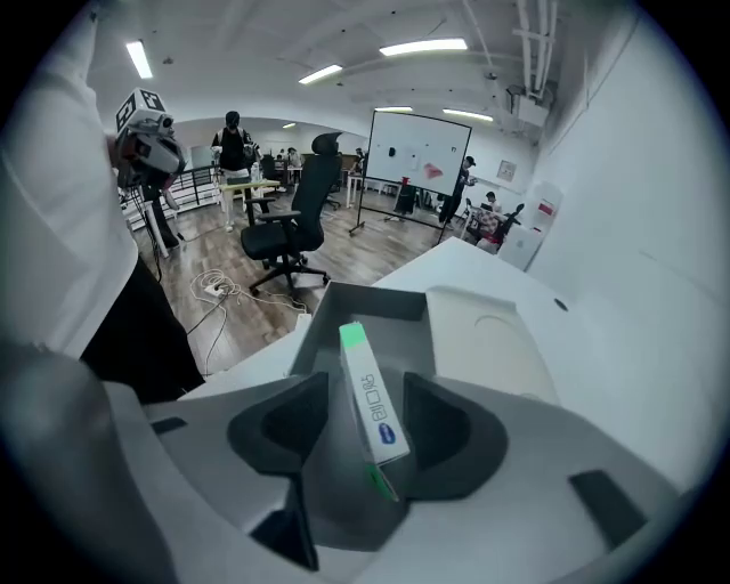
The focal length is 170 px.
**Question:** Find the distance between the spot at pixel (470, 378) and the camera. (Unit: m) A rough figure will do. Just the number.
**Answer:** 0.12

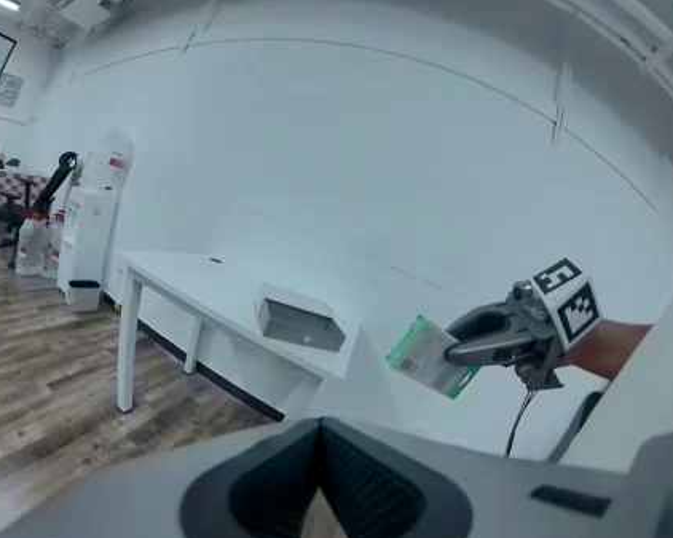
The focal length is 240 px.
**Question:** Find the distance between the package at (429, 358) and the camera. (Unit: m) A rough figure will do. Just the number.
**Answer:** 0.27

